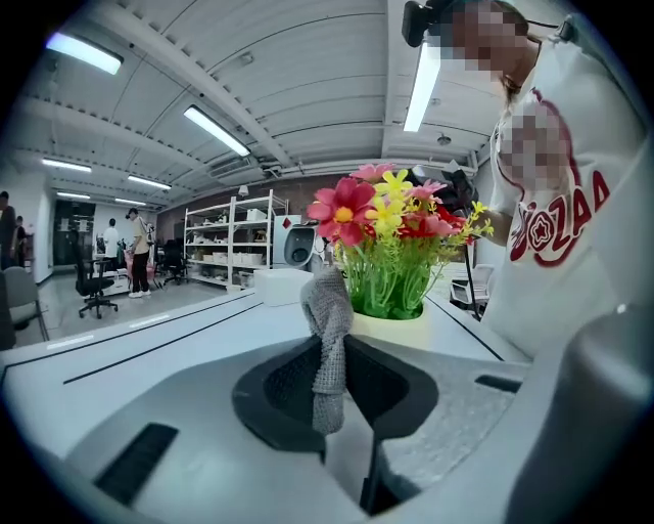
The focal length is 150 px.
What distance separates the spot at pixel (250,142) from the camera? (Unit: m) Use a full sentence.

From the lens, the spot at pixel (250,142) is about 2.35 meters away.

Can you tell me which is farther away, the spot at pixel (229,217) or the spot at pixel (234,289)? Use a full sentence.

For the spot at pixel (229,217) versus the spot at pixel (234,289), the deeper object is the spot at pixel (229,217).

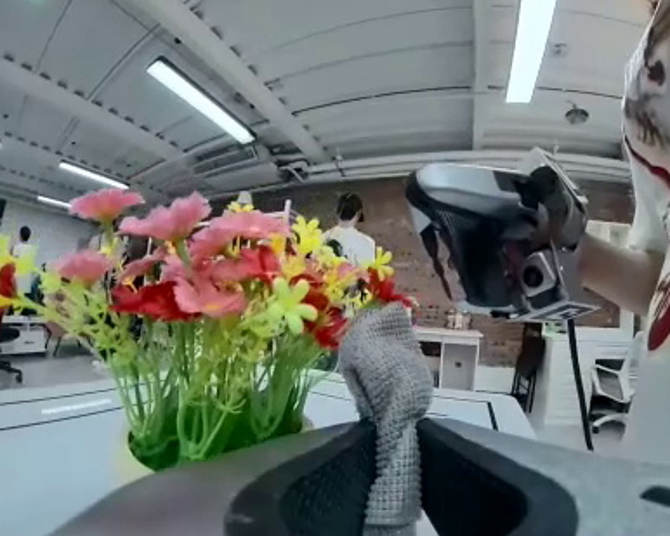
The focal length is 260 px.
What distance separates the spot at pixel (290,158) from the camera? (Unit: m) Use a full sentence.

From the lens, the spot at pixel (290,158) is about 3.45 meters away.

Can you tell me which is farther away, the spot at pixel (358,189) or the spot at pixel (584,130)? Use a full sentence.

For the spot at pixel (358,189) versus the spot at pixel (584,130), the deeper object is the spot at pixel (358,189).

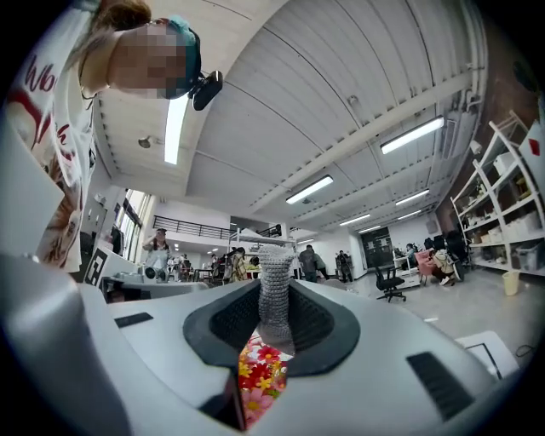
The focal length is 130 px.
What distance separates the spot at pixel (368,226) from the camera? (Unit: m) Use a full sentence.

From the lens, the spot at pixel (368,226) is about 4.80 meters away.

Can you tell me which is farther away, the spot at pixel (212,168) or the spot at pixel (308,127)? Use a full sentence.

For the spot at pixel (212,168) versus the spot at pixel (308,127), the deeper object is the spot at pixel (212,168).

